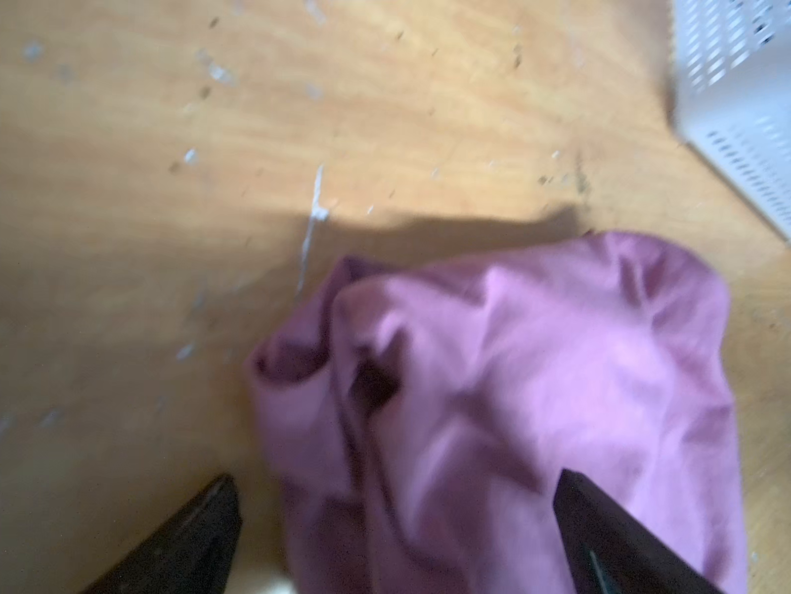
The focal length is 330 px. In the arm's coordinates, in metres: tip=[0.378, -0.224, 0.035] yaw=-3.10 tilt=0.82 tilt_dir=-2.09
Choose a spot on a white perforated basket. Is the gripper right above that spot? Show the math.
White perforated basket: at (765, 56)
Spot straight below the gripper: (355, 465)
Gap right in the picture ~ 0.251 m
Gap up in the picture ~ 0.217 m
Picture right, in the arm's axes = (cos(yaw), sin(yaw)) = (cos(-3.10), sin(-3.10)) = (-0.999, -0.042)
Picture up, in the arm's axes = (-sin(yaw), cos(yaw)) = (0.042, -0.999)
Move = gap right * picture right + gap up * picture up = 0.251 * (-0.999, -0.042) + 0.217 * (0.042, -0.999) = (-0.242, -0.227) m
New position = tip + move = (0.378, -0.224) + (-0.242, -0.227) = (0.136, -0.451) m
Length of the move = sqrt((-0.242)**2 + (-0.227)**2) = 0.332 m
Lined up (within 0.02 m)? 0.332 >= 0.02, so no
